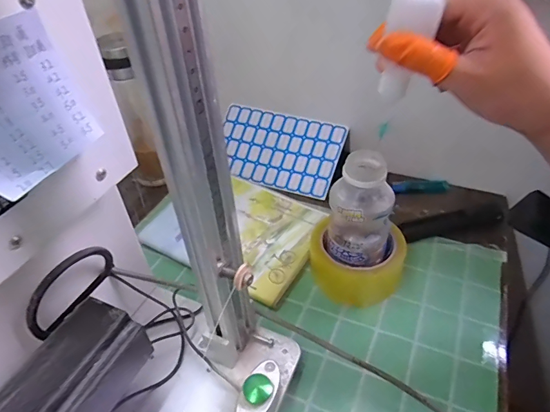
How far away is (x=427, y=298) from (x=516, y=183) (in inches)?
8.68

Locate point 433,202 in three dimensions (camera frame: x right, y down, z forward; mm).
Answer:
(218, -5, 549)

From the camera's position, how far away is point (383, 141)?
584 millimetres

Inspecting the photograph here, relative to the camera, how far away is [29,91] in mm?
213

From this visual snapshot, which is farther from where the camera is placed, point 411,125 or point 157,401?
point 411,125

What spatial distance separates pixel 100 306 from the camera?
0.30m

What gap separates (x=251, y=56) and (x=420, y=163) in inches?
11.75

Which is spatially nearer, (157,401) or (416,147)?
(157,401)

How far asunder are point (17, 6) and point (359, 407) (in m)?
0.38

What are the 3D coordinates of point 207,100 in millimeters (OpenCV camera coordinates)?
(-37, -58, 219)

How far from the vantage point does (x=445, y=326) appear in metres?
0.41

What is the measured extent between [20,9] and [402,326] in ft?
1.32

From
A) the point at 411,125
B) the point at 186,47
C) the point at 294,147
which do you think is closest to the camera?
the point at 186,47

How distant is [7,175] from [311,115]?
47.3cm

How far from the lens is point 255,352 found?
377mm

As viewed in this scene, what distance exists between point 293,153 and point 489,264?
0.987 ft

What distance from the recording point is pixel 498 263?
46.4 cm

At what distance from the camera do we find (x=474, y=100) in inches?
10.96

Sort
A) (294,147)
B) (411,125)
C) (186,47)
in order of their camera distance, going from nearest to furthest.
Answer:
1. (186,47)
2. (411,125)
3. (294,147)

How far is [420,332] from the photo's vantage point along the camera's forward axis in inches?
15.98

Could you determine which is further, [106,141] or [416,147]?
[416,147]

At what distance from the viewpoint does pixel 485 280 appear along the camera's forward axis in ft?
1.47

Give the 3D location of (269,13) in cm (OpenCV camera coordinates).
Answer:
(-0.7, -26.4, 54.8)
